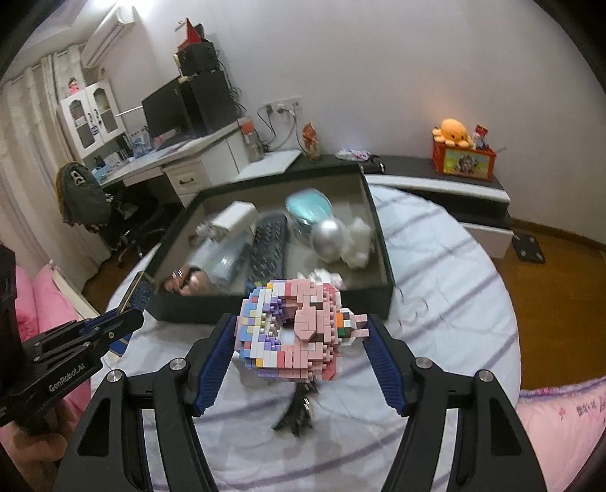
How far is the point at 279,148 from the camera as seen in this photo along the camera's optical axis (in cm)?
139.4

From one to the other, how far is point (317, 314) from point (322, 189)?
284 millimetres

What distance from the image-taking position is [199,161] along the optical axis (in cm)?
101.1

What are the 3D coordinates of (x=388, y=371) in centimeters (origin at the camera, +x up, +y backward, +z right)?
(-4.2, -7.6, 3.4)

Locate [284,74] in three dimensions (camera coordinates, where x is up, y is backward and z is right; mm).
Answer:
(1051, -1020, -82)

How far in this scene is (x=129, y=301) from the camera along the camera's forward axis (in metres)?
0.16

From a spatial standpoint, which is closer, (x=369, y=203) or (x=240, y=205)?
(x=369, y=203)

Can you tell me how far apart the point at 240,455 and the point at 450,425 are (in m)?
0.17

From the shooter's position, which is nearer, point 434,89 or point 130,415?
point 130,415

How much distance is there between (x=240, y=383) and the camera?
0.19 metres

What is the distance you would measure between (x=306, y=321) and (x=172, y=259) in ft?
0.90

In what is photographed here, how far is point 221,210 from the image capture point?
39.6 centimetres

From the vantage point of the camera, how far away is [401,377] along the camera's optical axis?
0.216 feet

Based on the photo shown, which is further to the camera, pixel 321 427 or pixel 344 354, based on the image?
pixel 344 354

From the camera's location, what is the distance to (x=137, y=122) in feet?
5.03

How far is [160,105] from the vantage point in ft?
3.87

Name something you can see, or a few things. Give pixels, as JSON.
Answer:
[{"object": "pastel brick-built model", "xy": [292, 329]}]

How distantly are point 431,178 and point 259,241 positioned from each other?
1007 millimetres
